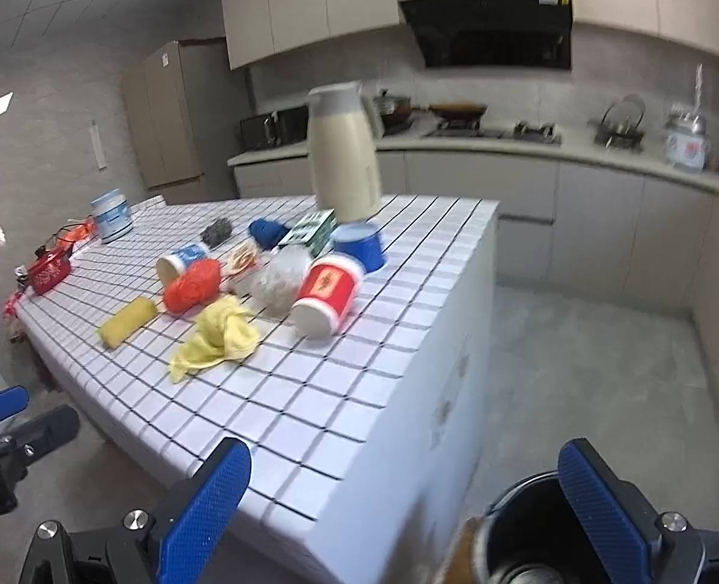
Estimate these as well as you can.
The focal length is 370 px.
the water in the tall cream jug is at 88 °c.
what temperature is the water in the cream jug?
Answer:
the water in the cream jug is at 88 °c.
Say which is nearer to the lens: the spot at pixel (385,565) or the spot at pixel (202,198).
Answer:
spot at pixel (385,565)
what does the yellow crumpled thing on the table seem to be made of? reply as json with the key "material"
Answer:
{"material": "cloth"}
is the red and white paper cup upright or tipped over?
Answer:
the red and white paper cup is tipped over on its side.
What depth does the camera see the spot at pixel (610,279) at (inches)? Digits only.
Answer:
62.2
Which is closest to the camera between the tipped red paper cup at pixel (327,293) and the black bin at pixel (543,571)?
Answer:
tipped red paper cup
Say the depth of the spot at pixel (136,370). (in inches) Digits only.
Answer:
16.1
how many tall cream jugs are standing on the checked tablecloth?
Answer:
just one
